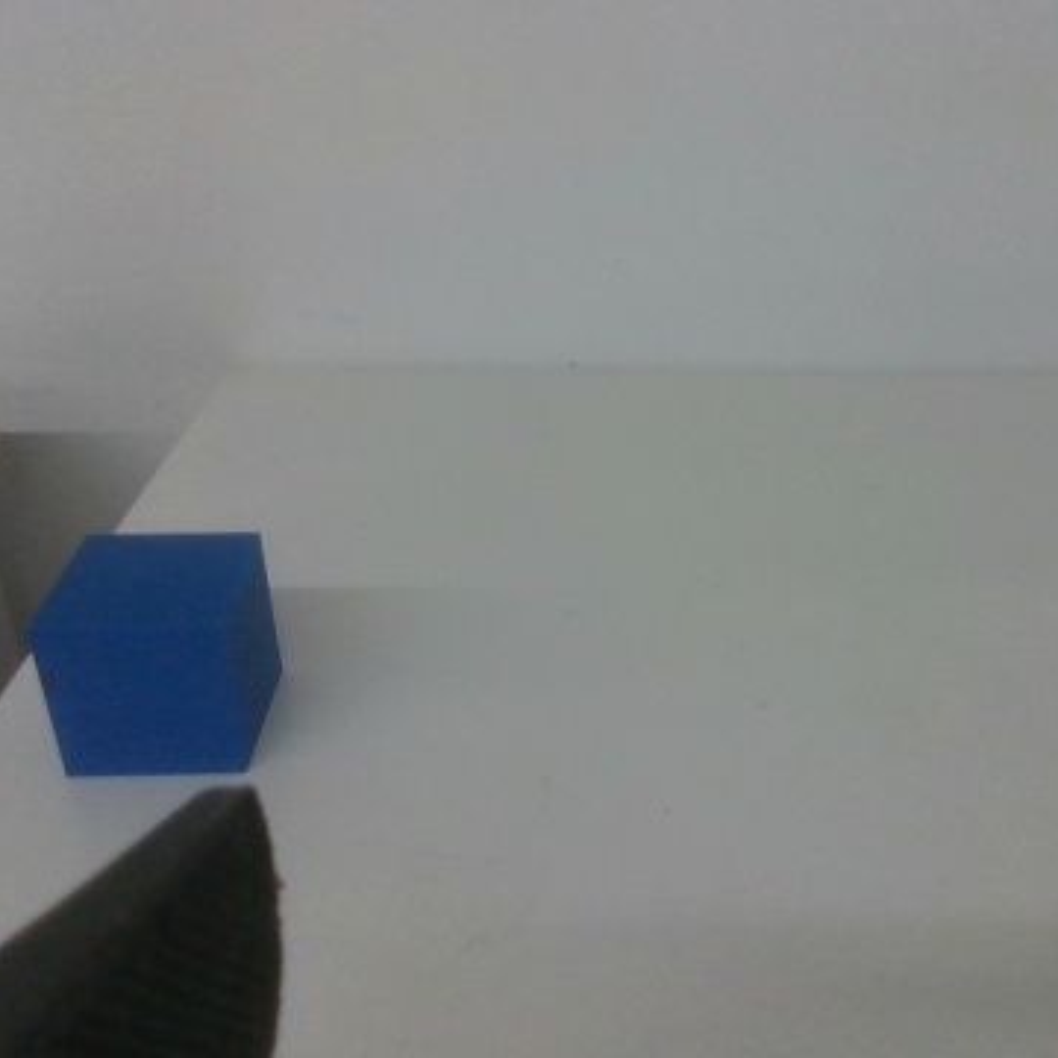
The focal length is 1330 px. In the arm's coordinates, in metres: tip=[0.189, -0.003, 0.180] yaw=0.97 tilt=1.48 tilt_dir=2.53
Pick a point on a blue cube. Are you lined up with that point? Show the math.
Blue cube: pixel (154, 653)
Spot straight below the gripper: below the image
Error right in the image ≈ -0.137 m
Error up in the image ≈ 0.219 m
Image right, in the arm's axes = (cos(yaw), sin(yaw)) = (cos(0.97), sin(0.97)) = (0.565, 0.825)
Image up, in the arm's axes = (-sin(yaw), cos(yaw)) = (-0.825, 0.565)
Move = error right * image right + error up * image up = -0.137 * (0.565, 0.825) + 0.219 * (-0.825, 0.565) = (-0.258, 0.011) m
Target = tip + move = (0.189, -0.003) + (-0.258, 0.011) = (-0.069, 0.008) m
Length of the move = sqrt((-0.258)^2 + 0.011^2) = 0.258 m
Lined up (within 0.02 m)? 0.258 >= 0.02, so no
